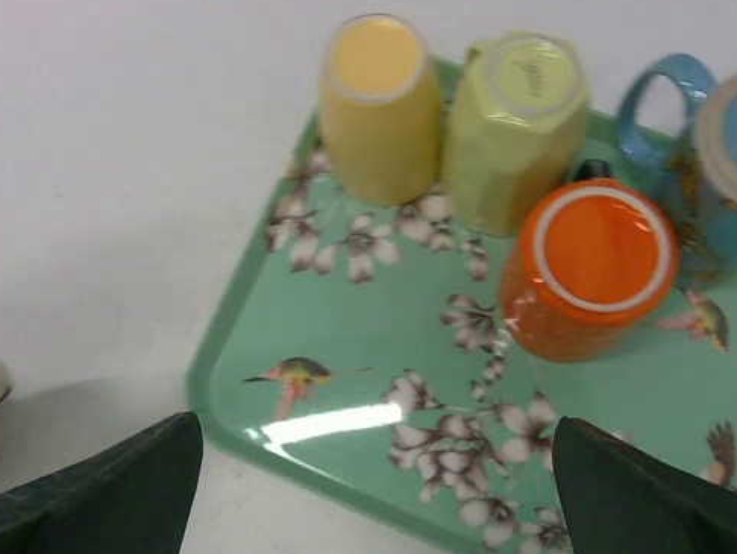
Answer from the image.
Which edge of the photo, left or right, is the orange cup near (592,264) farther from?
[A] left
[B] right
A
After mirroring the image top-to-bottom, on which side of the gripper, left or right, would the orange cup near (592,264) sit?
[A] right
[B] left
A
